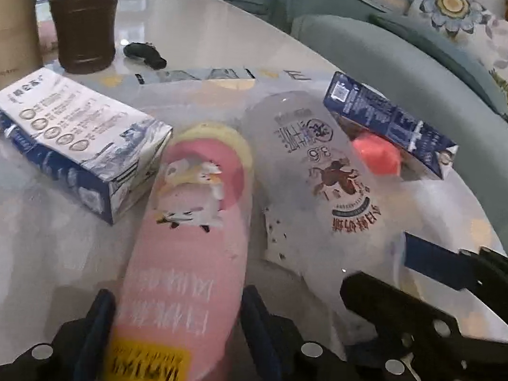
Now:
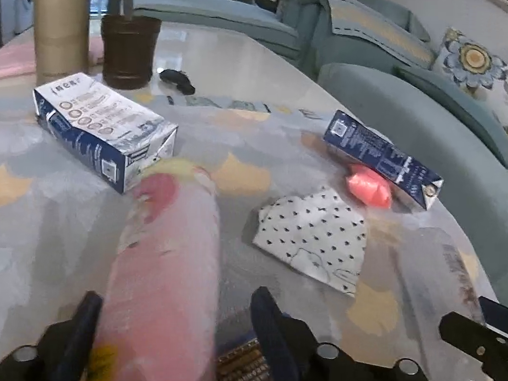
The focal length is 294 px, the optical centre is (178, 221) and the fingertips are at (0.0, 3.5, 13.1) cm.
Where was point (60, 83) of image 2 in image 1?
[18, 85]
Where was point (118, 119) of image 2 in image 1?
[94, 126]
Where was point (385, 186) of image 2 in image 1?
[392, 151]
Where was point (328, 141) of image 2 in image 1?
[329, 107]
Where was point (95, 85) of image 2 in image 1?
[61, 81]
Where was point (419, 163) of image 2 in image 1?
[431, 128]
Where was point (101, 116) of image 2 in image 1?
[73, 123]
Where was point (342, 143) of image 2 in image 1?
[345, 109]
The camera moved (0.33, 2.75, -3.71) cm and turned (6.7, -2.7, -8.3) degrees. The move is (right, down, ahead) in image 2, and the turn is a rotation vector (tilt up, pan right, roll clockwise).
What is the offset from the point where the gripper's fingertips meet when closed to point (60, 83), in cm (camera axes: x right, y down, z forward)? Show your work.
In image 1: (18, 85)
Lens distortion: too large to triangulate
Estimated depth ≈ 23.1 cm
Right of the camera ≈ -10.8 cm
Down from the camera ≈ -12.6 cm
Offset = (right, down, depth) − fingertips = (-10.8, -12.6, 23.1) − (0.0, 3.5, 13.1) = (-10.8, -16.1, 10.0) cm
Between the fingers? no
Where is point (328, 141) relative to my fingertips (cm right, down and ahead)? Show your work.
In image 1: (329, 107)
Lens distortion: too large to triangulate
Estimated depth ≈ 25.7 cm
Right of the camera ≈ 14.9 cm
Down from the camera ≈ -8.0 cm
Offset = (right, down, depth) − fingertips = (14.9, -8.0, 25.7) − (0.0, 3.5, 13.1) = (14.9, -11.5, 12.6) cm
Between the fingers? no
